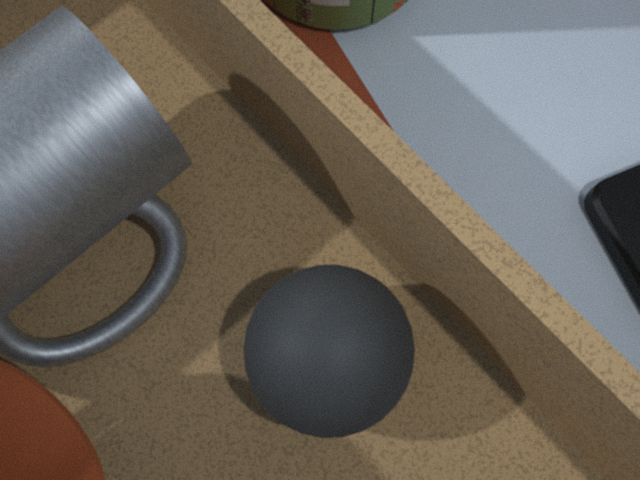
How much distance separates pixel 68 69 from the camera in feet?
0.610

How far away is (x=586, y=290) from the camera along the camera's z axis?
0.824 feet

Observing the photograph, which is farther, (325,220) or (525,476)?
(325,220)

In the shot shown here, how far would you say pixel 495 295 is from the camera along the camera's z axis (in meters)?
0.186

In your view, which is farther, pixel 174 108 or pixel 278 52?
pixel 174 108

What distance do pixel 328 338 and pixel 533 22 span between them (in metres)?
0.182

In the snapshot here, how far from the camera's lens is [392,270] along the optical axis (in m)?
0.249

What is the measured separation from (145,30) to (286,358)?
0.554ft

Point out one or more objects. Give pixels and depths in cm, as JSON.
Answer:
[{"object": "mug", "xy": [78, 179], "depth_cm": 19.0}]

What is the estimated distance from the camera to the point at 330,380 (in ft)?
0.610

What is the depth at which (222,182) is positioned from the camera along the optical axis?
10.24 inches

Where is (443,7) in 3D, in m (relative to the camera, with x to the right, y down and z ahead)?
(0.055, -0.104, 0.285)

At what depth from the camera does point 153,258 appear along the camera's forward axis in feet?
0.827

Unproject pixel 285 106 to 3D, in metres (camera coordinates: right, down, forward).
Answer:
(-0.012, -0.047, 0.223)

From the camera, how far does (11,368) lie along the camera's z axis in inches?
7.82

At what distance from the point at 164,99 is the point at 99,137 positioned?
8.6 centimetres

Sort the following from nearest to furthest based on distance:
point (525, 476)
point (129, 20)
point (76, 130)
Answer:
point (76, 130), point (525, 476), point (129, 20)

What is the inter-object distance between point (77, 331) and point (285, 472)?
0.312 ft
